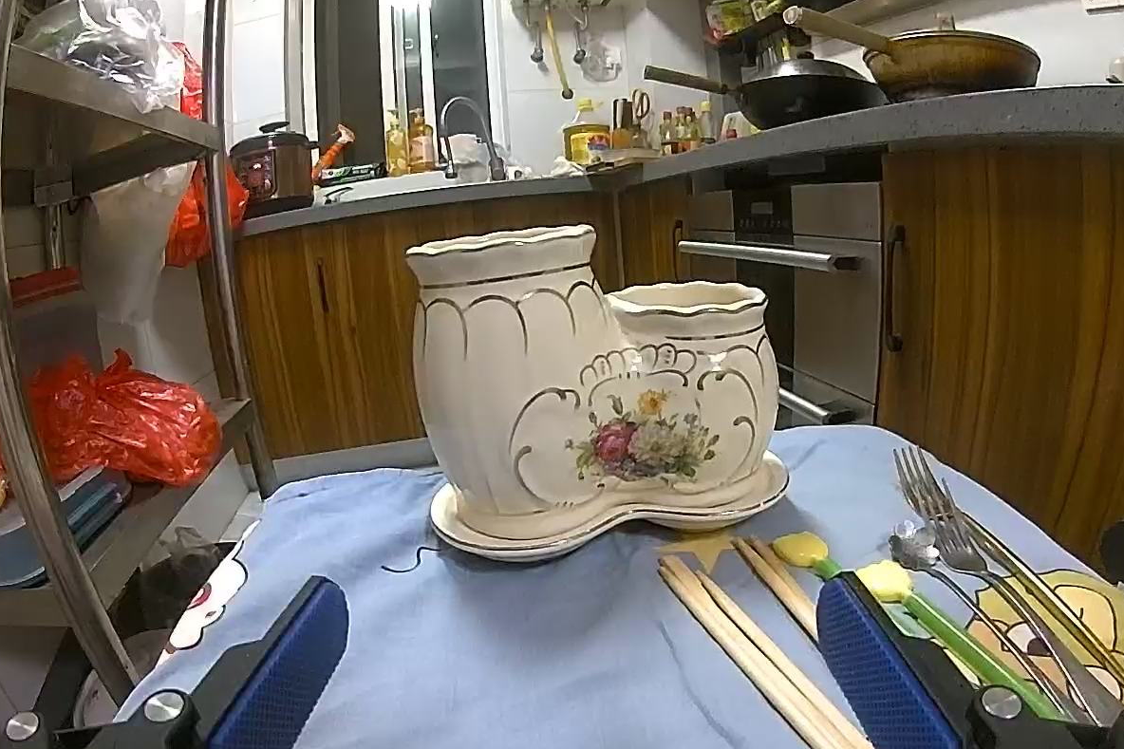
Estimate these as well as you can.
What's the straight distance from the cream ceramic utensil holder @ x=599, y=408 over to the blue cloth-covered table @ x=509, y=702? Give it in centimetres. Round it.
Around 12 centimetres, point to point.
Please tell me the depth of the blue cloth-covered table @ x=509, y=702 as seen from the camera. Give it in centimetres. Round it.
The depth is 18 centimetres.
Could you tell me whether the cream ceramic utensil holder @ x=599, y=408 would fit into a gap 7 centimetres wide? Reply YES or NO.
NO.
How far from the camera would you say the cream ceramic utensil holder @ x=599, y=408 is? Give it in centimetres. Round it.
It's 24 centimetres away.
